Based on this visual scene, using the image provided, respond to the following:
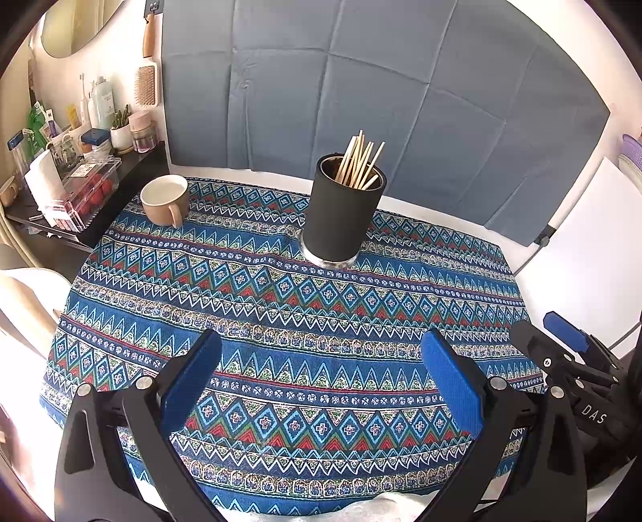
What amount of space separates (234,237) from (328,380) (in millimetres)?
296

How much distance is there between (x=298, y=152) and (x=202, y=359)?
530mm

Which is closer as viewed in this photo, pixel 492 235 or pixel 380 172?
pixel 380 172

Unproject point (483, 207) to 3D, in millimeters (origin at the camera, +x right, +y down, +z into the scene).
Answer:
(462, -152, 577)

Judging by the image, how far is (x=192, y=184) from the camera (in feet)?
1.67

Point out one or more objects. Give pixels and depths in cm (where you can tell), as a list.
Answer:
- patterned cloth (280, 304): 37.2 cm
- creased grey-blue backdrop (361, 80): 38.4 cm
- beige mug (165, 199)
- black cylindrical holder (341, 217): 35.5 cm
- dark side shelf (100, 224)

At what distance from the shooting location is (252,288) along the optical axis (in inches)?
14.77

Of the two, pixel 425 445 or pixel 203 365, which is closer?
pixel 203 365

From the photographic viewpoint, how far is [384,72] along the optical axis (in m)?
0.36

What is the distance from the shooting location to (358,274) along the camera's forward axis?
1.436 ft

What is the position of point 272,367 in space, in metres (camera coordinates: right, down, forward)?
(-0.064, 0.143, 0.309)

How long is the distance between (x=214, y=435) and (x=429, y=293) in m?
0.43

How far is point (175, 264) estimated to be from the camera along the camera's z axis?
0.37 m

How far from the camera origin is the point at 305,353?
33.0cm

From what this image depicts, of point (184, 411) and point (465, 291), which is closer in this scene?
point (184, 411)

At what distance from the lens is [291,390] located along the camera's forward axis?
29.3cm

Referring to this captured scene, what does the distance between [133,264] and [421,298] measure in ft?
1.75

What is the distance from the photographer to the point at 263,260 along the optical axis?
41.1cm
